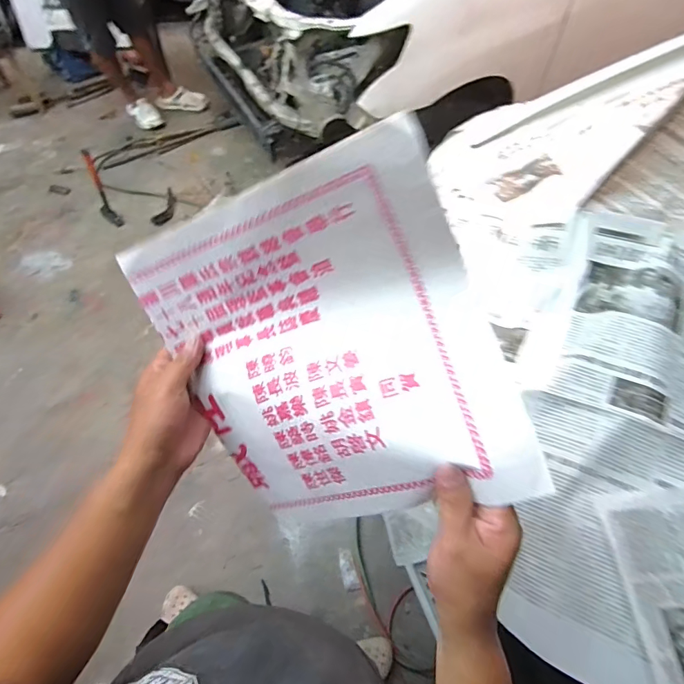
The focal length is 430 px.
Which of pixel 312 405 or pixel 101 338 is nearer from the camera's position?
pixel 312 405

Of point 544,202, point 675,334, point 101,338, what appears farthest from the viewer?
point 101,338

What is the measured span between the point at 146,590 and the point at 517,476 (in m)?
1.467

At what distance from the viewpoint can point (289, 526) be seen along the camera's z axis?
149.7cm

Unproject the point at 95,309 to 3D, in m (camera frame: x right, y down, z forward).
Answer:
(-1.118, -0.146, 1.950)

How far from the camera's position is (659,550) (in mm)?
461

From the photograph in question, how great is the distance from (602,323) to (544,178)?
0.992ft

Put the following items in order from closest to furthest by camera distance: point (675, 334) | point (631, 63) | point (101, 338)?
1. point (675, 334)
2. point (631, 63)
3. point (101, 338)

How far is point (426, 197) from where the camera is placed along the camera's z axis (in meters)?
0.330

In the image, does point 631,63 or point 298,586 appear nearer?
point 631,63

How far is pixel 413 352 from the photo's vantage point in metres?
0.363

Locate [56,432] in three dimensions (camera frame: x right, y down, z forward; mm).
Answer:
(-1089, 344, 1638)

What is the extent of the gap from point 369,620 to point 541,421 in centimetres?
117.3

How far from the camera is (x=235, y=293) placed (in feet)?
1.304

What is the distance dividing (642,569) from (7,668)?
59.1cm

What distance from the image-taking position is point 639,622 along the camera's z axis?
0.427 m

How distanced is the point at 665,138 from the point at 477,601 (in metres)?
0.585

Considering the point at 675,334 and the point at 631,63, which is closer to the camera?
the point at 675,334

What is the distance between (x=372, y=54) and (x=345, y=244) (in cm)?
165.3

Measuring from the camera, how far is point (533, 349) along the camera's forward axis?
578mm

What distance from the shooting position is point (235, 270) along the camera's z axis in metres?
0.384

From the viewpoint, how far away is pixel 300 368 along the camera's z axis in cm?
38.3

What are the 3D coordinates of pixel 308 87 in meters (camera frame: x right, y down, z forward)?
(-0.145, -1.100, 1.858)
